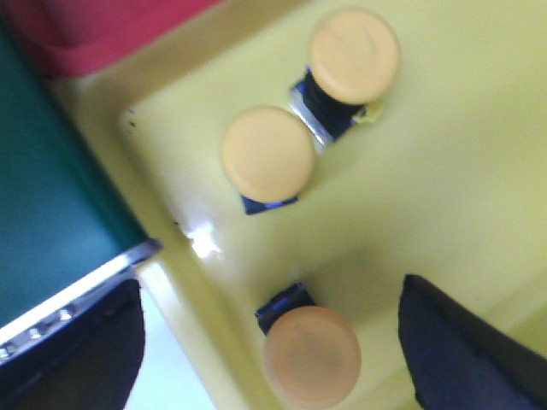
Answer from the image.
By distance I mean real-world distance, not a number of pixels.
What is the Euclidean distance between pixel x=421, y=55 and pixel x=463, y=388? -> 0.219 meters
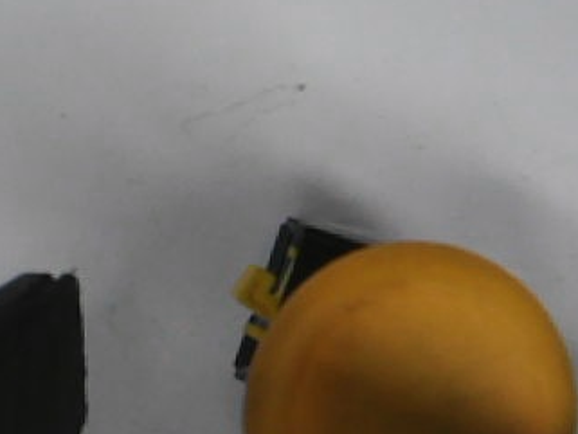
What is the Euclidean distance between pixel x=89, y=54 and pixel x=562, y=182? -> 0.100 meters
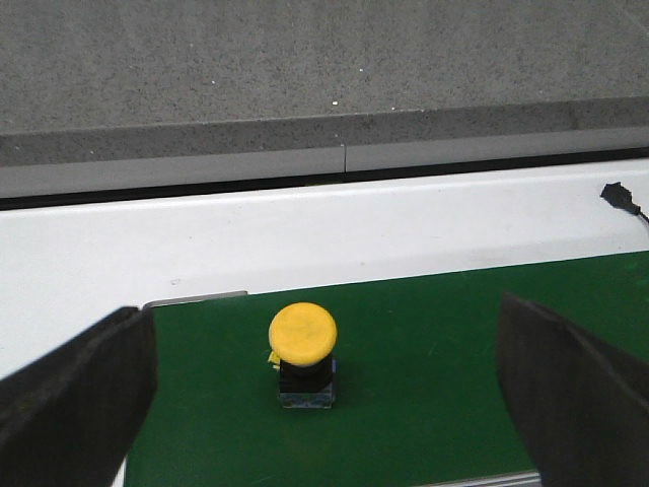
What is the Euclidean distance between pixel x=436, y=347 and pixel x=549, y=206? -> 0.271 meters
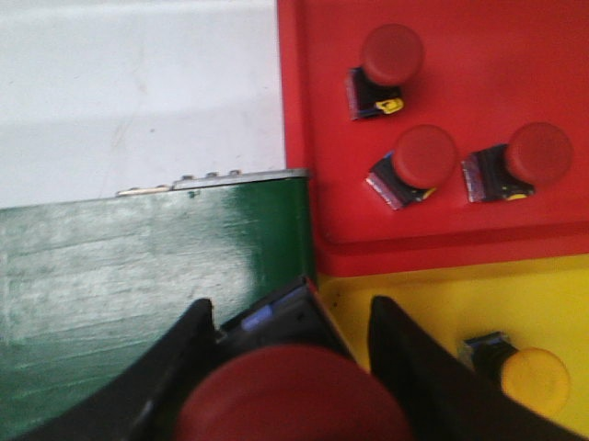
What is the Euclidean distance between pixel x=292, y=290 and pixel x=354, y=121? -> 0.249 meters
